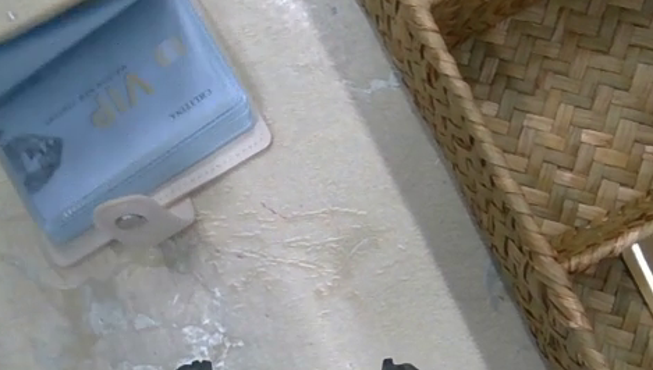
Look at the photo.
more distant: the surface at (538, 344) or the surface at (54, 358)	the surface at (54, 358)
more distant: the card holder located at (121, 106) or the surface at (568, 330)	the card holder located at (121, 106)
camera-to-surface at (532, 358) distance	22.3 cm
